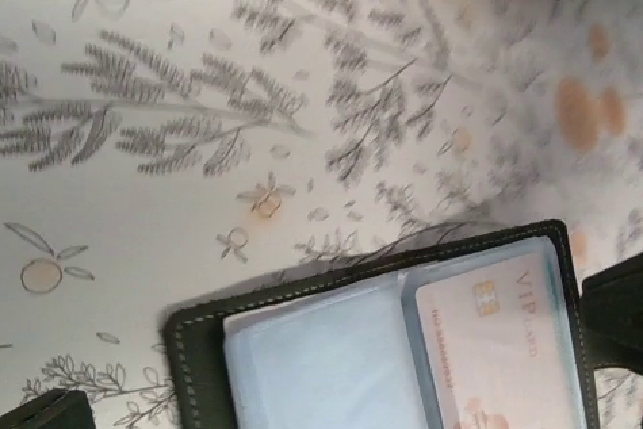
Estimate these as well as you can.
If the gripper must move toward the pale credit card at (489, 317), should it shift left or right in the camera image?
right
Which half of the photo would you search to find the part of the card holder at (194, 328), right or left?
left
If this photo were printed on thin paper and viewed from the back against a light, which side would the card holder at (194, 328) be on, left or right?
right
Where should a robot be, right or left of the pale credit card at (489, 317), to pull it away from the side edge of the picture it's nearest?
left
